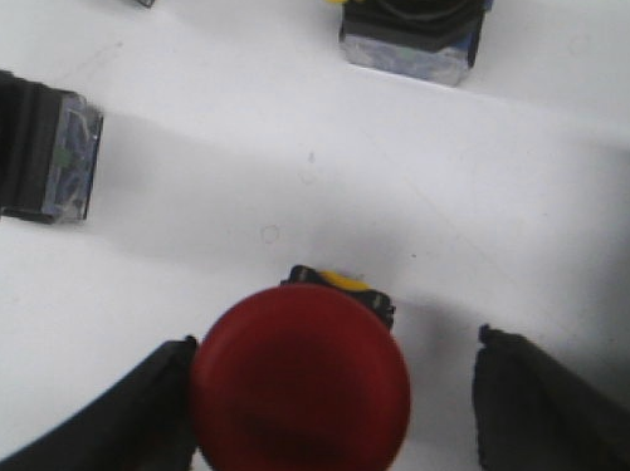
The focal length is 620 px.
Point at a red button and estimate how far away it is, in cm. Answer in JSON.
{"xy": [301, 395], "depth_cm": 10.4}
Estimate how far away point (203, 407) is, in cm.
10.6
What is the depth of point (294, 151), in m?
0.184
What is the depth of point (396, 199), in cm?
18.2
